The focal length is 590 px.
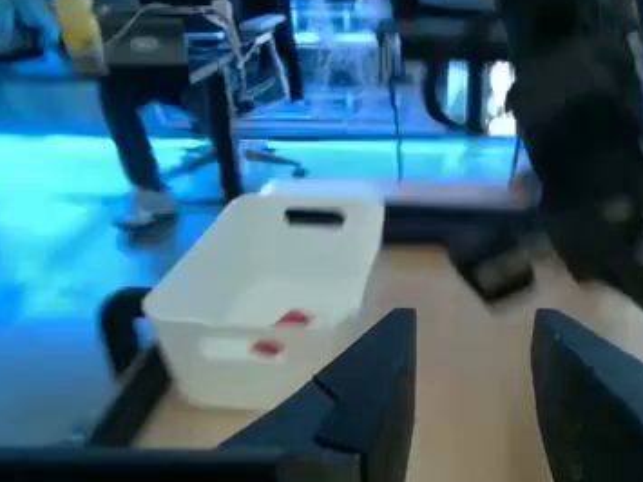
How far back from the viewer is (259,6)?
2599 mm

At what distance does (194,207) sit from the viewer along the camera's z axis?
277.9cm

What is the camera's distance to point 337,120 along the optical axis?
11.009 ft

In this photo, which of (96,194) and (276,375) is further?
(96,194)

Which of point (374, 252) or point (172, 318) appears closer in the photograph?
point (172, 318)

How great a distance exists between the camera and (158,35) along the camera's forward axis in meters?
1.759

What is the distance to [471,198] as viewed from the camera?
26.17 inches

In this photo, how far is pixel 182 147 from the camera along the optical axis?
114.59 inches

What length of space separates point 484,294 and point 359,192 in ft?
1.313

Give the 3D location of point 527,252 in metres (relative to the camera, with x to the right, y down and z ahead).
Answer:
(0.112, 0.007, 0.305)

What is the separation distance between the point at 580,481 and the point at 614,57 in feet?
0.763

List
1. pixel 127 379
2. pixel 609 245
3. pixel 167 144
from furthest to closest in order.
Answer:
1. pixel 167 144
2. pixel 127 379
3. pixel 609 245

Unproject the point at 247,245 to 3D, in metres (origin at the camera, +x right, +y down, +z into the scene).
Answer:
(-0.064, 0.004, 0.549)

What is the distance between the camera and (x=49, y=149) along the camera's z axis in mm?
3557

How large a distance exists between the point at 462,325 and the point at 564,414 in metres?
0.416

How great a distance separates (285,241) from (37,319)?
5.949 ft

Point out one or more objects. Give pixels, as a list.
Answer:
- red eraser [297,318]

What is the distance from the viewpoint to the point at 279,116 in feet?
11.035
